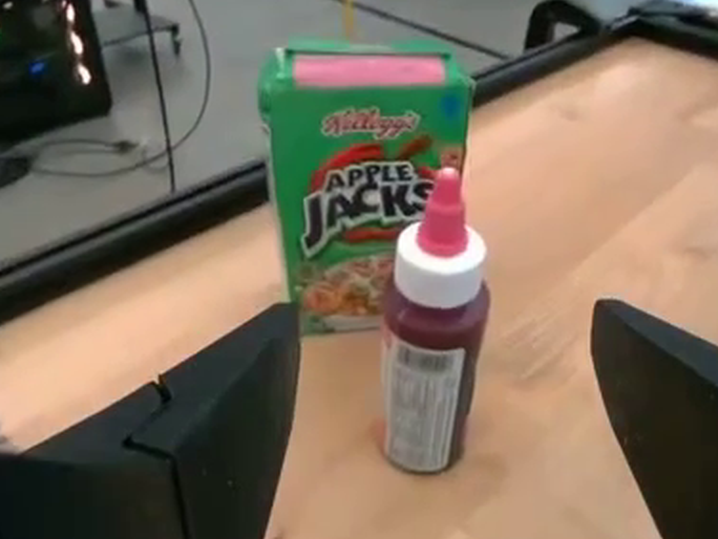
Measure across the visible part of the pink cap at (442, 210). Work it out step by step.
True span ~ 2.6 cm
Edge pixels: (442, 169), (442, 257)
Apparent span = 257 - 169 = 88 px
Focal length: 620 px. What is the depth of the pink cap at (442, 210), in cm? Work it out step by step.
Distance = focal length * true span / apparent span = 620 * 2.6 / 88 = 18.3 cm
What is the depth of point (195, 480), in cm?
6.3
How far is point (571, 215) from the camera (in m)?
0.369
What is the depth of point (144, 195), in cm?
184.2
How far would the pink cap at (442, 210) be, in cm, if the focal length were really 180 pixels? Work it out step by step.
Distance = focal length * true span / apparent span = 180 * 2.6 / 88 = 5.3 cm
